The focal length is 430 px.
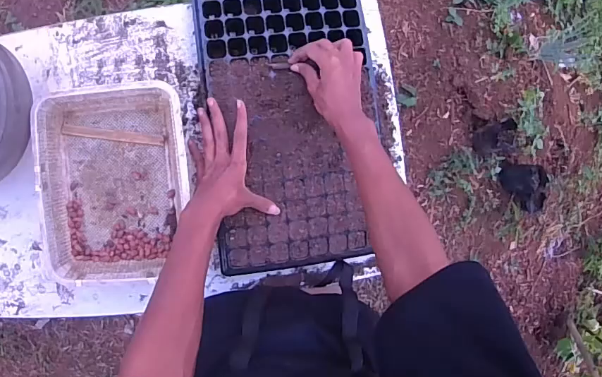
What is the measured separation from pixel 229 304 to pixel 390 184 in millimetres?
281

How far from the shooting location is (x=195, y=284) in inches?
18.31

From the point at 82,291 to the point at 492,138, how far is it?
4.423ft

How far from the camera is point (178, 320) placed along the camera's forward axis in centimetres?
42.4

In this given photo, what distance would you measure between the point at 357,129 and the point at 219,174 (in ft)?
0.654

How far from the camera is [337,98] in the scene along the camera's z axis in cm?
57.7

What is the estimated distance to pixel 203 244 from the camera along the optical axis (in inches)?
19.89

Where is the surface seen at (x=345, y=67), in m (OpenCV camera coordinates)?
(0.066, -0.166, 0.591)

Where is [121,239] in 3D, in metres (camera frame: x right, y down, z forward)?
(-0.280, 0.087, 0.644)

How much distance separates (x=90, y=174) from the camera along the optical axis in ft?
2.061

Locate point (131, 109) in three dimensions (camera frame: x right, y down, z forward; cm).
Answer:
(-26.5, -12.2, 63.4)

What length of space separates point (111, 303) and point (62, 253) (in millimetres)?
124

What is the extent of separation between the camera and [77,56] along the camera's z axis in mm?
609

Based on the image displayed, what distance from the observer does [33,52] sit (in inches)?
23.18

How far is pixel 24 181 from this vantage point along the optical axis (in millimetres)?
613

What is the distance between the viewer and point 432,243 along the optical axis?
45.8 centimetres
